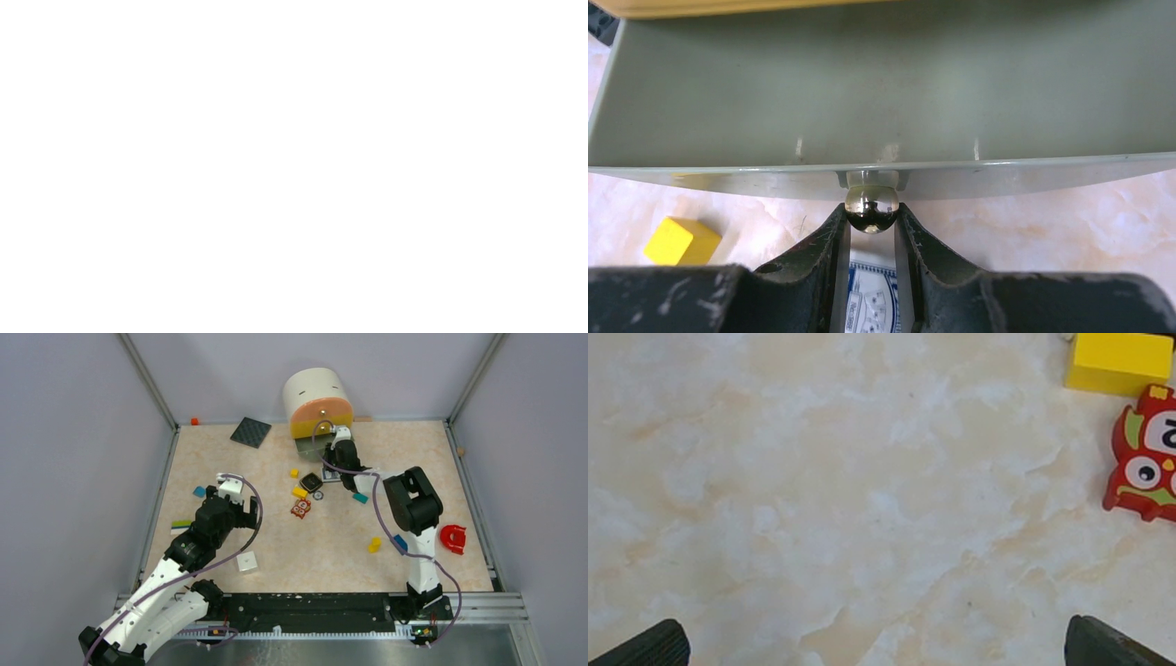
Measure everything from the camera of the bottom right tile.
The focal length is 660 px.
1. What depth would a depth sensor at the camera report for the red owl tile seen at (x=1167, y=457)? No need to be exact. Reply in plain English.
Around 337 mm.
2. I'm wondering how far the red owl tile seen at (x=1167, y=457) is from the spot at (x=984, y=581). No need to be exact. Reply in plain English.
I'd say 113 mm.
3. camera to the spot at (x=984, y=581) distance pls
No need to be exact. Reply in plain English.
Estimated at 338 mm.
